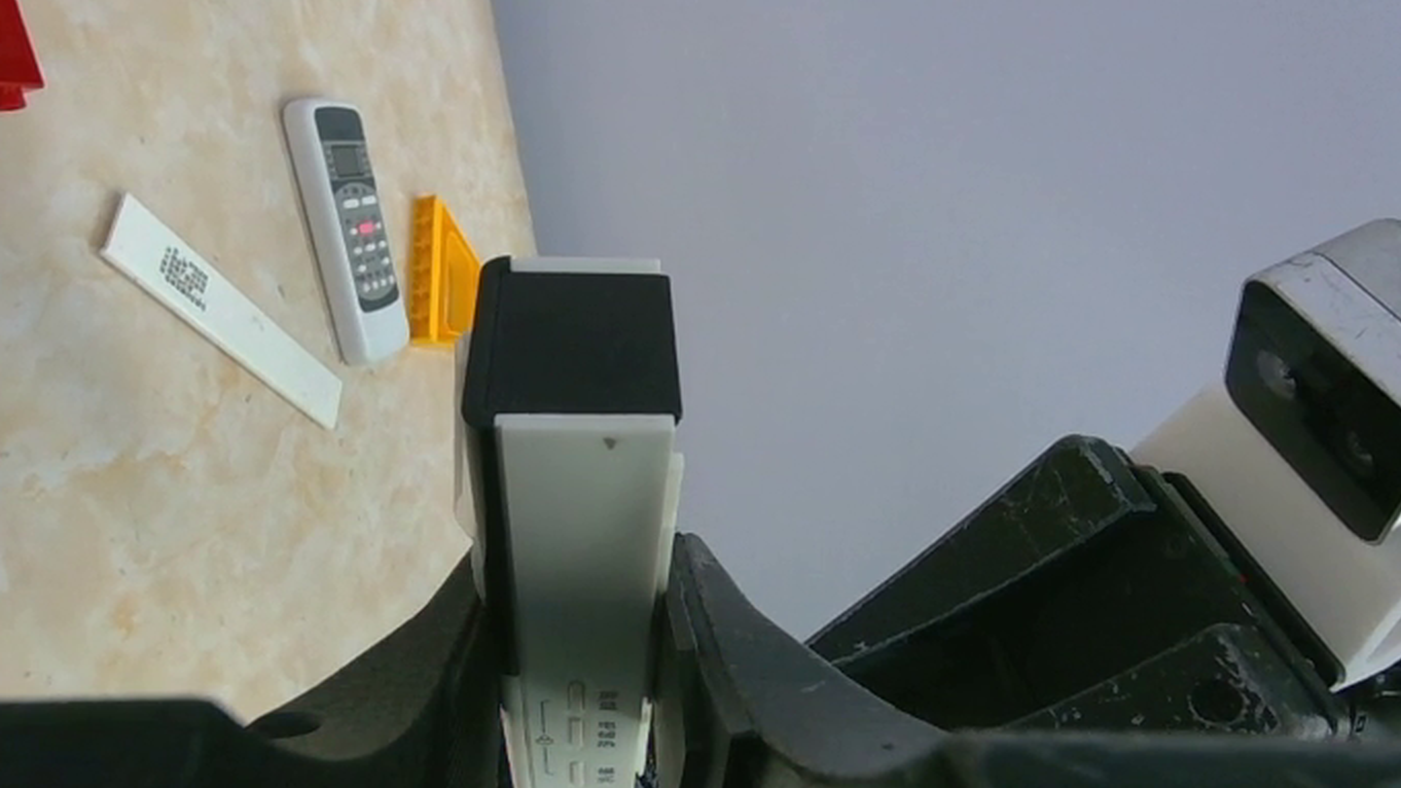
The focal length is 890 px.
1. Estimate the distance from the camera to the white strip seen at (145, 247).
33.3 centimeters.
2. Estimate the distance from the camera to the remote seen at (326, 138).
43.8 centimeters.
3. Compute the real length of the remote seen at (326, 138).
13.2 centimeters.
